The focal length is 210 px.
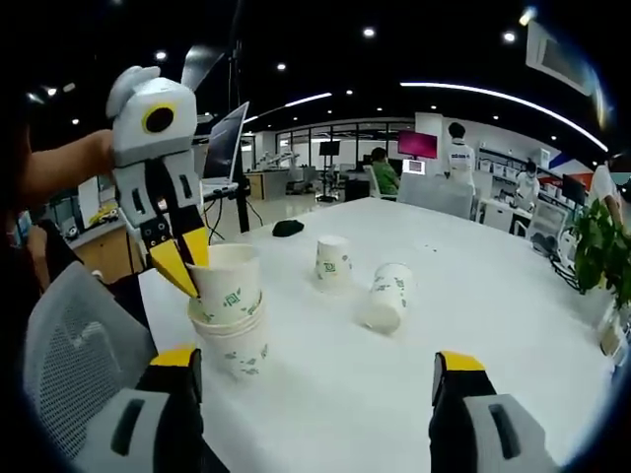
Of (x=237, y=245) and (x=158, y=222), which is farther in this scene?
(x=237, y=245)

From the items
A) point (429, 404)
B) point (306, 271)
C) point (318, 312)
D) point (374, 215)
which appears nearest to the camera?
point (429, 404)

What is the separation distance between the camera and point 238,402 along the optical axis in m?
0.16

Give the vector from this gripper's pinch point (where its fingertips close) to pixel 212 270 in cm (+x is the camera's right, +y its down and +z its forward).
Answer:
(-8.2, -4.3, 0.2)

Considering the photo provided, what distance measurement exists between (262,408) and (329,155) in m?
4.62

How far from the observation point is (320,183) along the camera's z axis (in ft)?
16.72

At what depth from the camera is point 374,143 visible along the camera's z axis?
15.939 ft

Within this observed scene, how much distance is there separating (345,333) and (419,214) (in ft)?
2.61

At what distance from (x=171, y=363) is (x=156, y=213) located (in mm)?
112

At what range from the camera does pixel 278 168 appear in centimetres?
485.5

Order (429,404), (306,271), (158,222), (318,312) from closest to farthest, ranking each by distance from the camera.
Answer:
1. (158,222)
2. (429,404)
3. (318,312)
4. (306,271)

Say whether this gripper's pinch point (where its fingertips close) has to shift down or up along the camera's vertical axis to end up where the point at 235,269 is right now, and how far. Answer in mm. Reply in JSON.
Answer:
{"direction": "up", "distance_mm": 44}

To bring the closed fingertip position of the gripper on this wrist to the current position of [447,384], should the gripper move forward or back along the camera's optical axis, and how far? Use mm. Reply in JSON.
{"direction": "back", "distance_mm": 65}

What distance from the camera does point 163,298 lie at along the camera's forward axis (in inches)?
12.28

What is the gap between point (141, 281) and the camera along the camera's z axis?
1.173 feet

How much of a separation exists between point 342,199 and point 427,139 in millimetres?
2524

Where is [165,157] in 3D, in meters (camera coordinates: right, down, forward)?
(-0.135, -0.086, 0.135)

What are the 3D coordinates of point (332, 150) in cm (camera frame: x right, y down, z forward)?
(35.9, -221.8, 408.0)

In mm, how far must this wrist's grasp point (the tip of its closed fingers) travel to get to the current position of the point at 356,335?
148

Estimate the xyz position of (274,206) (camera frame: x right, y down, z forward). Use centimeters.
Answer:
(-86.7, -97.9, 421.9)

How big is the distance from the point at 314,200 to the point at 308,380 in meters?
4.70

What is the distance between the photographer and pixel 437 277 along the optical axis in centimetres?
38.3

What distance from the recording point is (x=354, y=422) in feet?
0.48

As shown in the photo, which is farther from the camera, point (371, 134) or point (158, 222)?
point (371, 134)

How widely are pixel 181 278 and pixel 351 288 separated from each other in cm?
28.5

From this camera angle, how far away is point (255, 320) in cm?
16.4

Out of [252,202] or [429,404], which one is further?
[252,202]
